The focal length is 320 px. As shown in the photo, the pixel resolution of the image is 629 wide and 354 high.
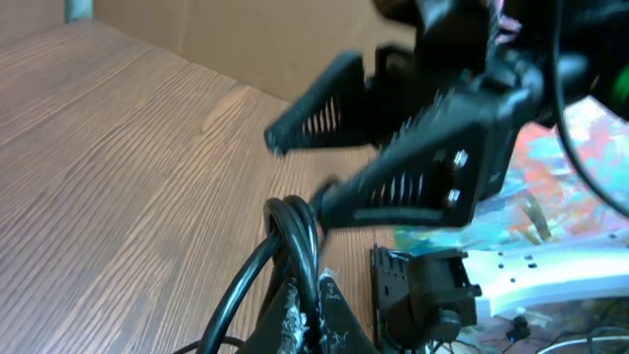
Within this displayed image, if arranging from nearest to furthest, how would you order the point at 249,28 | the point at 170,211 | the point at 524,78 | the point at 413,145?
1. the point at 413,145
2. the point at 524,78
3. the point at 170,211
4. the point at 249,28

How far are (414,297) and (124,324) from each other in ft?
1.065

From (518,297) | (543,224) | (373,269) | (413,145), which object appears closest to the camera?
(413,145)

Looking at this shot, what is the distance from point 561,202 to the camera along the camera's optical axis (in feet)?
3.135

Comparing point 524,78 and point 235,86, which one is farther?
point 235,86

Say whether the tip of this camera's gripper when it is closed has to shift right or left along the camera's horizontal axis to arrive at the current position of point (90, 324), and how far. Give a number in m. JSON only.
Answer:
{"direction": "left", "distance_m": 0.236}

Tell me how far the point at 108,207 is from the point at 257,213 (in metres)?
0.211

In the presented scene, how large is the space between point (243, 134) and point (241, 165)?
9.8 centimetres

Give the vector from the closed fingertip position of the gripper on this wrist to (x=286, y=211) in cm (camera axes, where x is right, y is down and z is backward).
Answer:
(-0.8, -2.3, -0.1)

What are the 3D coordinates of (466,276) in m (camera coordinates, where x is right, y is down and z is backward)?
(0.169, 0.111, -0.356)

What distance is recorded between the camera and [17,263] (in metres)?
0.346

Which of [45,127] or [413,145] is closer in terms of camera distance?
[413,145]

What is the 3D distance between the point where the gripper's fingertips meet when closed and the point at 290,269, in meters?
0.013

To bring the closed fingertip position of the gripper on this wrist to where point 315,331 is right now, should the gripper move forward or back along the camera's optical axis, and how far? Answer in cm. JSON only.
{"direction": "back", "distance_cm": 1.7}

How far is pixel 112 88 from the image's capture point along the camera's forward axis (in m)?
0.608

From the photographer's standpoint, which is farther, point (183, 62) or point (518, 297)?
point (183, 62)

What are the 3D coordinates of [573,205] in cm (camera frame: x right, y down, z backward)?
(78.3, 8.4, -96.0)

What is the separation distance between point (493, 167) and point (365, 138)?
93mm

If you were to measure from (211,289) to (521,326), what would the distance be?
1394mm

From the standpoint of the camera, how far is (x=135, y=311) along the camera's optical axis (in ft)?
1.176

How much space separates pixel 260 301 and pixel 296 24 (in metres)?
0.591

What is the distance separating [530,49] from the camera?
0.582ft

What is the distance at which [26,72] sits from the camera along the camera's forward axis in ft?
1.801

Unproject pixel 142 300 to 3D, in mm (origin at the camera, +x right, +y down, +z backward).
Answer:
(-201, 143, -370)

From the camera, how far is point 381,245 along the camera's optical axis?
23.54 inches

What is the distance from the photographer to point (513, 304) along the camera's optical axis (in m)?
0.338

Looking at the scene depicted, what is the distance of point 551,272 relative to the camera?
332mm
